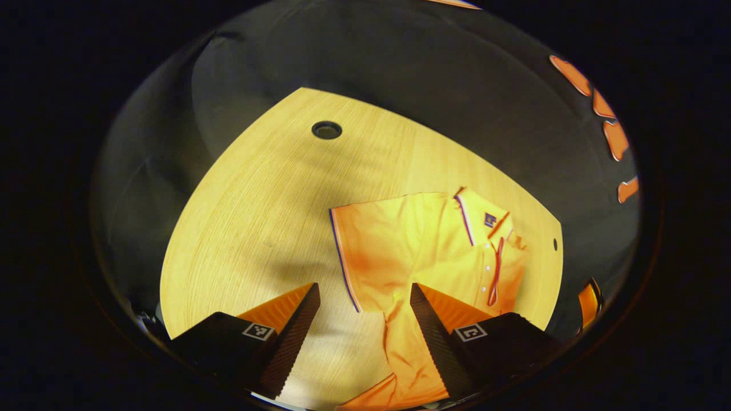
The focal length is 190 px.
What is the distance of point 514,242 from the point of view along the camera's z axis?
0.30 meters

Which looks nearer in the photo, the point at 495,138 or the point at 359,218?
the point at 359,218

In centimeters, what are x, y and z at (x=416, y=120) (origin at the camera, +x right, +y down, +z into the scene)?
(11.9, -24.5, 38.2)

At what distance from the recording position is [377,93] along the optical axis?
336 mm

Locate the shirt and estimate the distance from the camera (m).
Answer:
(422, 257), 0.248 m

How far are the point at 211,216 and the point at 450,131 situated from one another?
511mm

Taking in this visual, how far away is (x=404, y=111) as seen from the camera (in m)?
0.37

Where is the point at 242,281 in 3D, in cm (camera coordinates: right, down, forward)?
(-15.7, 10.1, 17.4)

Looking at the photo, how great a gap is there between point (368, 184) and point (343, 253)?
12.0 centimetres

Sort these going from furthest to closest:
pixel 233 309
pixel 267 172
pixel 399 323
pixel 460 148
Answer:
pixel 460 148 > pixel 267 172 > pixel 399 323 > pixel 233 309

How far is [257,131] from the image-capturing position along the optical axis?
263 mm

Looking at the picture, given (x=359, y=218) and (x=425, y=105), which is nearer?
(x=359, y=218)

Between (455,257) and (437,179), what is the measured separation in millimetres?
160

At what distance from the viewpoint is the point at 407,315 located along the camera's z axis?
0.21 m

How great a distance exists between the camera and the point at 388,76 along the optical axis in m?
0.28

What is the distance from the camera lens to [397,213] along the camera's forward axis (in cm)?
26.6

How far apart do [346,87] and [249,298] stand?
0.49m

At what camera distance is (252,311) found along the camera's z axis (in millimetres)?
83
